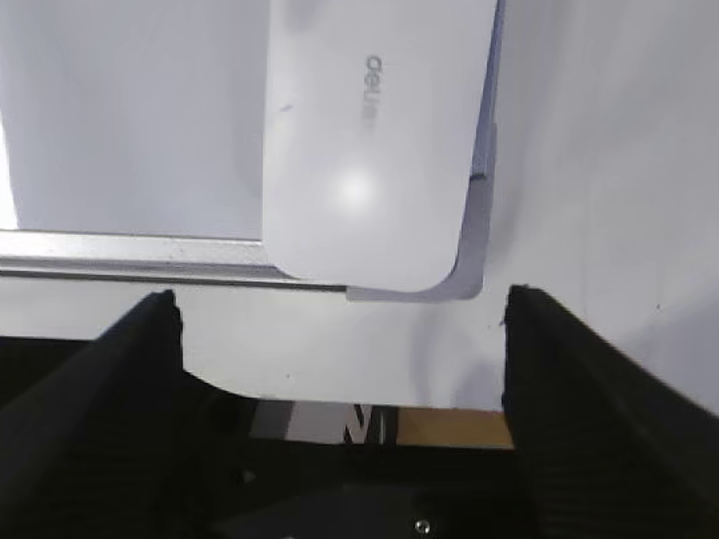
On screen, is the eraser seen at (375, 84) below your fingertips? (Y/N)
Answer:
N.
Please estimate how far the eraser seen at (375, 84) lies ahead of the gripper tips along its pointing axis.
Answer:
Approximately 3.1 inches.
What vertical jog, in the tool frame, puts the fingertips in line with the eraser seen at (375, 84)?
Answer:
1.0 inches up.
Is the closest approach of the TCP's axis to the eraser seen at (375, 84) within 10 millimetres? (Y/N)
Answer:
N.
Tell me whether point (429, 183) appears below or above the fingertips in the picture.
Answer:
Above.
